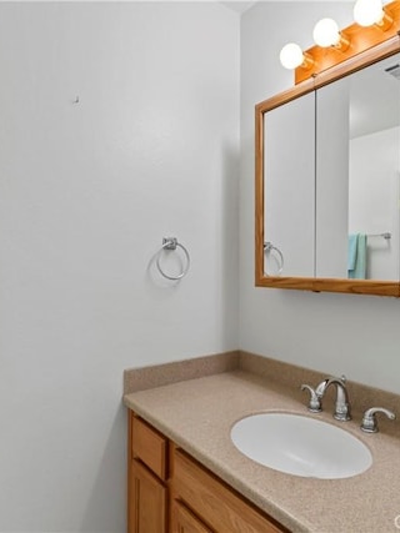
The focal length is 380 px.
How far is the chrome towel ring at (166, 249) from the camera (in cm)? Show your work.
Edge pixels: (173, 236), (173, 281)
Real span: about 18.7 cm
Span in pixels = 281 - 236 = 45 px
Depth = focal length * real span / span in pixels = 380 * 18.7 / 45 = 157.9 cm
